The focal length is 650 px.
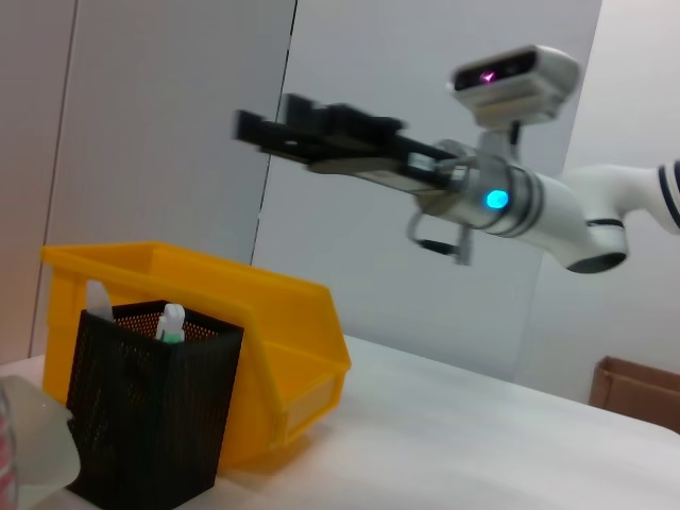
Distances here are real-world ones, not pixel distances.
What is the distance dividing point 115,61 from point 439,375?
1.647 ft

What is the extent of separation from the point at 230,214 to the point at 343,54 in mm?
270

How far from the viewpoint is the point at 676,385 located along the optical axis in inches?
104.14

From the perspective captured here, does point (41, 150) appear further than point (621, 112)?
No

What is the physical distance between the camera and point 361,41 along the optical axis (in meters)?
0.885

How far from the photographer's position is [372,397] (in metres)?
0.669

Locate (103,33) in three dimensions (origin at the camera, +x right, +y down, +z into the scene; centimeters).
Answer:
(-20.7, -20.3, 59.0)

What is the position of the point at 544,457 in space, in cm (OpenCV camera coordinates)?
(19.5, 18.4, 60.1)

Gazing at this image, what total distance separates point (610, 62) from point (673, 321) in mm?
1074

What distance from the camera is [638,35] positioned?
2491 millimetres

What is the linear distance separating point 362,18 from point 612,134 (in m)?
1.972

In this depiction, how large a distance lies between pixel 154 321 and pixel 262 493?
13.7 centimetres

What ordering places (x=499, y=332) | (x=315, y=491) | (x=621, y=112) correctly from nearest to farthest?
1. (x=315, y=491)
2. (x=499, y=332)
3. (x=621, y=112)

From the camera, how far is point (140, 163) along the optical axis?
675 millimetres

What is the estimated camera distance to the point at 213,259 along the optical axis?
23.11 inches

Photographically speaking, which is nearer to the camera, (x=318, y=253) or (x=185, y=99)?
(x=185, y=99)

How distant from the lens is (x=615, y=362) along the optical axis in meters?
2.709

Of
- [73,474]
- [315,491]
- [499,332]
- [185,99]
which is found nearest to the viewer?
[73,474]

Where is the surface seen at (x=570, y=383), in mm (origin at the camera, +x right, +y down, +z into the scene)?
(1007, 532, 2771)

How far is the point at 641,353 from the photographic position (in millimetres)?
2701

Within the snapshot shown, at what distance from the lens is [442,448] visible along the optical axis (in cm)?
57.4

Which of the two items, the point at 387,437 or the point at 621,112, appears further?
the point at 621,112

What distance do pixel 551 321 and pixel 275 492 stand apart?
253.5 centimetres
